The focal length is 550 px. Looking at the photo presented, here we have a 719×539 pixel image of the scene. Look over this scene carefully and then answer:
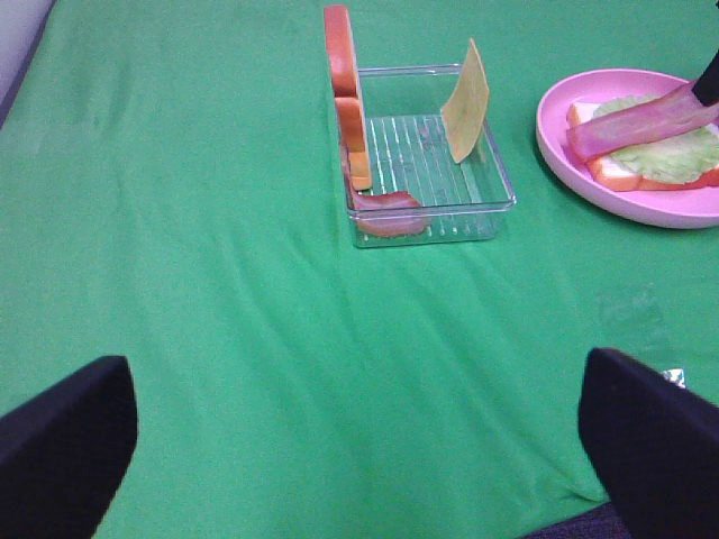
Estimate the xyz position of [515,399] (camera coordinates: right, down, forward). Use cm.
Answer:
(10.7, 10.5, 37.8)

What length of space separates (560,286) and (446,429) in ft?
0.50

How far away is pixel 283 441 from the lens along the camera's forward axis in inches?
14.08

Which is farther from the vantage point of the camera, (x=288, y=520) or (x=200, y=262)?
(x=200, y=262)

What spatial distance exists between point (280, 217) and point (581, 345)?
260mm

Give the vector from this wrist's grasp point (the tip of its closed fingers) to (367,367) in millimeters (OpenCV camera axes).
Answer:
(7, 55, 270)

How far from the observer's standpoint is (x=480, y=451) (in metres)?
0.35

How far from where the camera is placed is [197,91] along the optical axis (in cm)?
59.4

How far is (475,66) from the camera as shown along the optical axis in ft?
1.64

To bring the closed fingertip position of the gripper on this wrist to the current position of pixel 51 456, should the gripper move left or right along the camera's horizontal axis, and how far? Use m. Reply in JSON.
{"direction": "left", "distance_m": 0.049}

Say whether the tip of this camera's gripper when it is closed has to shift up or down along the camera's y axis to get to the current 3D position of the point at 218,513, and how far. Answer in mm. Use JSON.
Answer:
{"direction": "down", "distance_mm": 128}

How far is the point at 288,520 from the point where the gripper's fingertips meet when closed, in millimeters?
249

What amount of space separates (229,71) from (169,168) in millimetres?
162

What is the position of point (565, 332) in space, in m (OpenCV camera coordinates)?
(0.154, 0.065, 0.412)

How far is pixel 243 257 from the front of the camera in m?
0.45

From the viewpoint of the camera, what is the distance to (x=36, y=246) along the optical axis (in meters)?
0.46

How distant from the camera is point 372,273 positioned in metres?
0.44

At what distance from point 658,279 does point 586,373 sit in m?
0.38

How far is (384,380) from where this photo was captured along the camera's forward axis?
385mm

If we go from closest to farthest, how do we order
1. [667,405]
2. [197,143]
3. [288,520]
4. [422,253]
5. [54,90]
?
1. [667,405]
2. [288,520]
3. [422,253]
4. [197,143]
5. [54,90]

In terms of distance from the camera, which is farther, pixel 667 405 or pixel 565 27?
pixel 565 27

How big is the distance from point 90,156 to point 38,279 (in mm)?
142

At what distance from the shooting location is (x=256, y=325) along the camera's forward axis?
412 millimetres

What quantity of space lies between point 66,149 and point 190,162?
0.392ft

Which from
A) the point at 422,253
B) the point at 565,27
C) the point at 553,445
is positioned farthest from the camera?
the point at 565,27

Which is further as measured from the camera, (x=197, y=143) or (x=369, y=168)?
(x=197, y=143)

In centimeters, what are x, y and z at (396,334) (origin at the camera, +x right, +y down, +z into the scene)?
(2.8, 6.6, 40.8)
